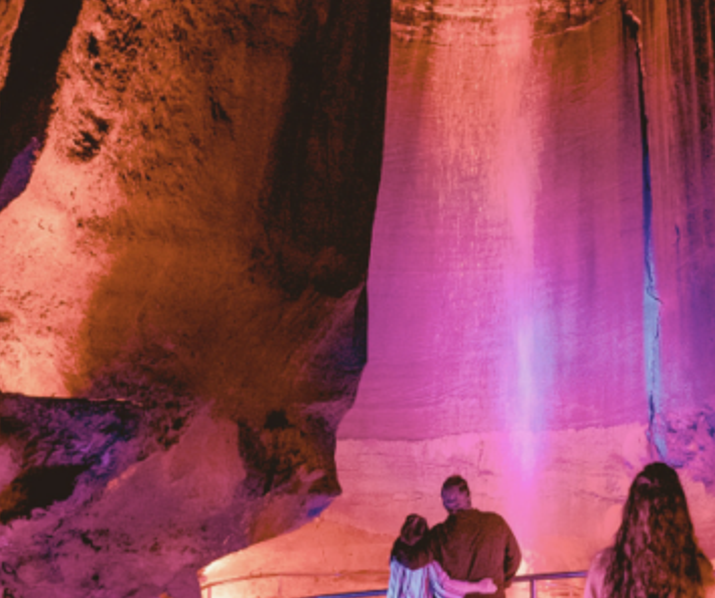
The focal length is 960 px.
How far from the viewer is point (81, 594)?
6004 mm

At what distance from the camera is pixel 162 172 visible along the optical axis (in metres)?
5.64

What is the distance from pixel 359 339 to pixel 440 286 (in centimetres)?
589

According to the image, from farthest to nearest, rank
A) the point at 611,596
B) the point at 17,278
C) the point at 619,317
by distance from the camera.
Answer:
1. the point at 619,317
2. the point at 17,278
3. the point at 611,596

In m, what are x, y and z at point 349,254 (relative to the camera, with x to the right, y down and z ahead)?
(-0.04, -0.32, 6.79)

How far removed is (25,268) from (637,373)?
8257 mm

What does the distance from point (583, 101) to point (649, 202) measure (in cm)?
196

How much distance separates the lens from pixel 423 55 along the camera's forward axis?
13394 mm

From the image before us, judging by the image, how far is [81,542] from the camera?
5847 mm

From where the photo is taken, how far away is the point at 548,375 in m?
12.4

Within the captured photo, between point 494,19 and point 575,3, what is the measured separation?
117 centimetres

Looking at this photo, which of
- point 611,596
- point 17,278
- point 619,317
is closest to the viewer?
point 611,596

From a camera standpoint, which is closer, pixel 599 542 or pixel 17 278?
pixel 17 278

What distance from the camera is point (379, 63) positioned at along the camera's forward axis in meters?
7.43

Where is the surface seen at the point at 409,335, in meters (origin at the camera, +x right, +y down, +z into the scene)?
(0.73, 0.47, 13.00)

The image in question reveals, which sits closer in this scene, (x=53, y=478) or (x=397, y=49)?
(x=53, y=478)

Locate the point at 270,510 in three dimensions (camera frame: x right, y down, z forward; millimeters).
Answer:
(-624, 1574, 7444)

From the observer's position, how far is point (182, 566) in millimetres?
6766

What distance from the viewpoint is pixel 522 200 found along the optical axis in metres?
13.0

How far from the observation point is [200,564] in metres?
6.95

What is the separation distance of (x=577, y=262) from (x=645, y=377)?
1.83 metres

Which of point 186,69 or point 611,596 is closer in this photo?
point 611,596

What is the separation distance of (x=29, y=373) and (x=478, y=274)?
8404mm
